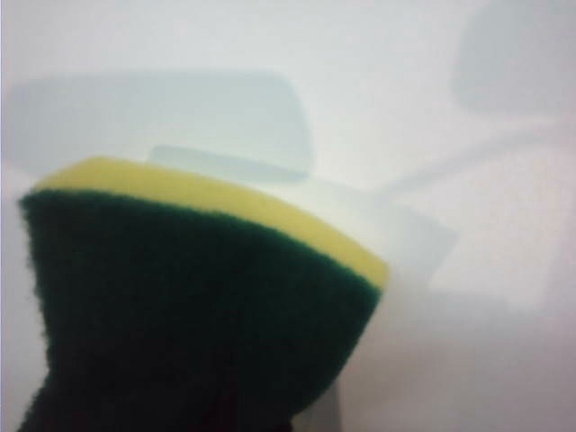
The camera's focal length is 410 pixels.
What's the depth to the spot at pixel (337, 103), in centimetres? About 10.0 cm
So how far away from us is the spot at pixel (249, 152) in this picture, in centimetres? About 10.5 cm
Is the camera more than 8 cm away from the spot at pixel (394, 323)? Yes
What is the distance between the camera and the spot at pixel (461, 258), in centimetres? About 10.1 cm
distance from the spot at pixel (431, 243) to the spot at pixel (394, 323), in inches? About 0.9 in
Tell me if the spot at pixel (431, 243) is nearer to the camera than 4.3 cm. No
